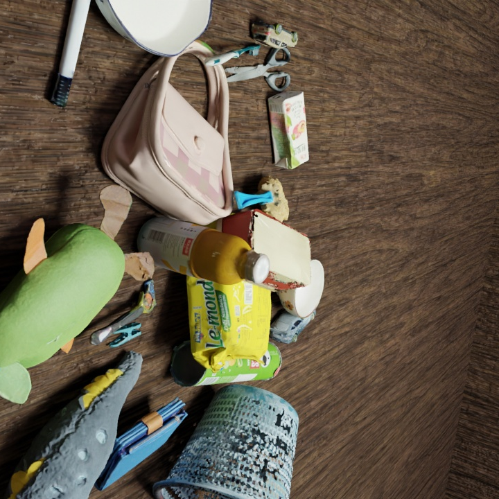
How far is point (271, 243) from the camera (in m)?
0.883
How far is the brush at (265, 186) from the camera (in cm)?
98.5
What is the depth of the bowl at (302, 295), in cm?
120.7
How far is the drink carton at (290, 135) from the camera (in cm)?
108.1
